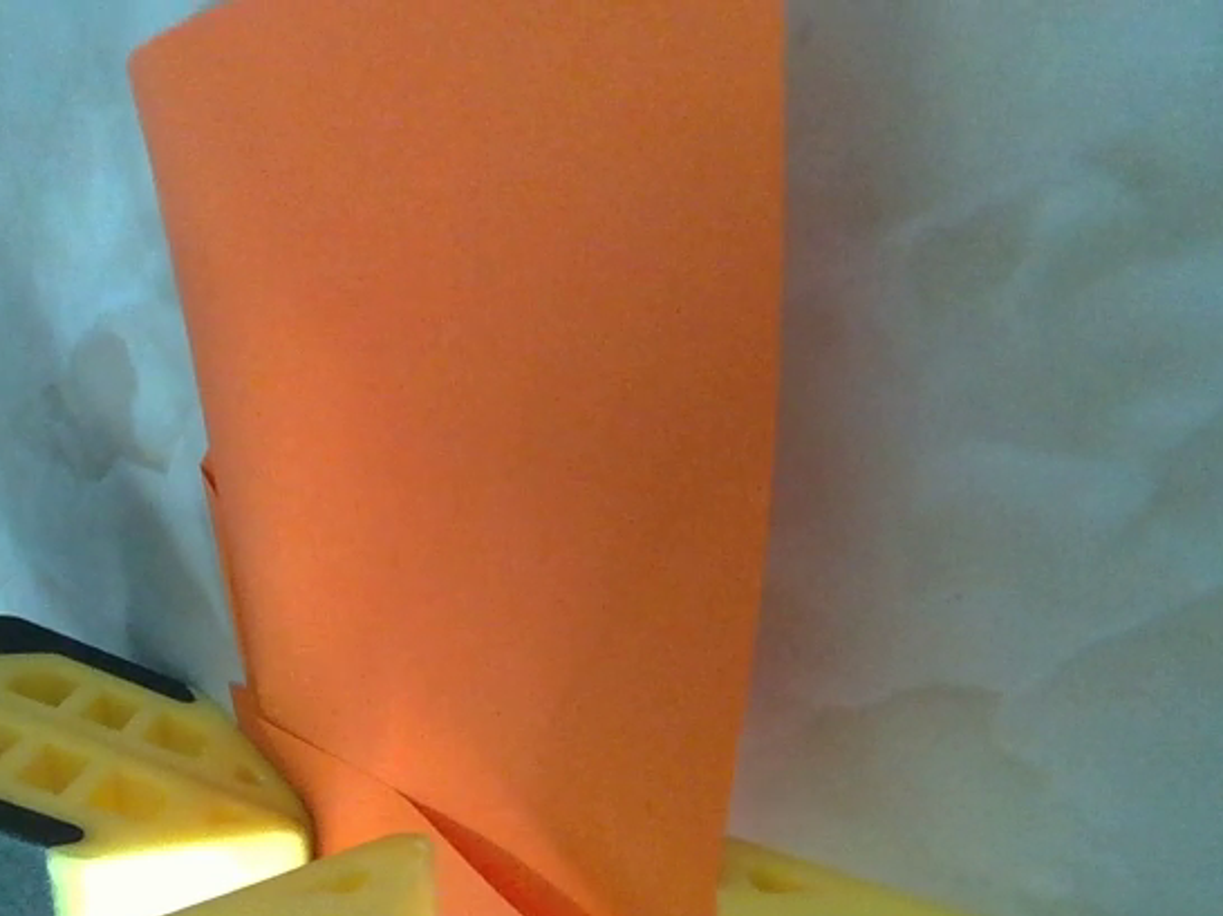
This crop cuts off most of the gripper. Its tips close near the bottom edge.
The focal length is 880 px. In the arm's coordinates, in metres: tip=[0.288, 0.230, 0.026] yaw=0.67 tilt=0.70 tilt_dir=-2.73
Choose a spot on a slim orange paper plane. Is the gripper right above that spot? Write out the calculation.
Slim orange paper plane: at (473, 229)
Where the gripper would land: (611, 840)
Gap right in the image ≈ -0.021 m
Gap up in the image ≈ 0.067 m
Image right, in the arm's axes = (cos(yaw), sin(yaw)) = (cos(0.67), sin(0.67)) = (0.784, 0.621)
Image up, in the arm's axes = (-sin(yaw), cos(yaw)) = (-0.621, 0.784)
Move = gap right × image right + gap up × image up = -0.021 × (0.784, 0.621) + 0.067 × (-0.621, 0.784) = (-0.058, 0.039) m
Goal = tip + move = (0.288, 0.230) + (-0.058, 0.039) = (0.230, 0.269) m
Length of the move = √((-0.058)² + 0.039²) = 0.070 m
Lined up (within 0.02 m)? 0.070 ≥ 0.02, so no
